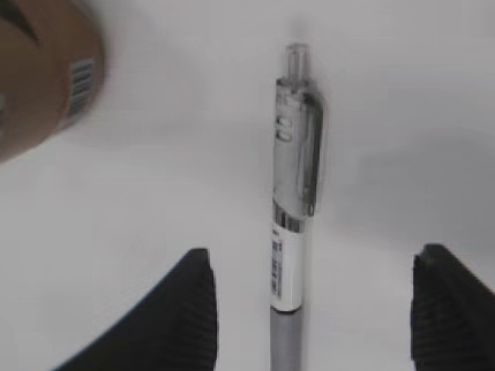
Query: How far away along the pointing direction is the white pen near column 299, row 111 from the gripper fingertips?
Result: Roughly 7.1 centimetres.
